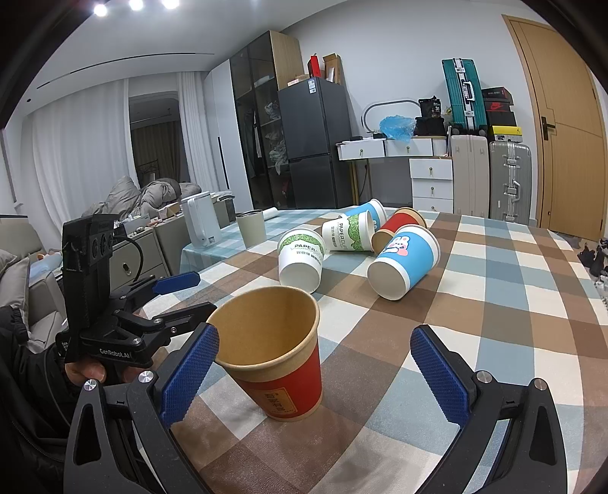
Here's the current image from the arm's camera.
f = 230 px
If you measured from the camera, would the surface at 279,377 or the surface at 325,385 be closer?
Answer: surface at 279,377
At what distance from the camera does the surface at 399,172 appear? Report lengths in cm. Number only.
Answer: 198.5
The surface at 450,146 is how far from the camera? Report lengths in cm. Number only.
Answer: 141.6
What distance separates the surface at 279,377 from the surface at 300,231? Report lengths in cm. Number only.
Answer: 25.8
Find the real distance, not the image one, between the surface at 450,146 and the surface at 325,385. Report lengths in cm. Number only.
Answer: 190.4
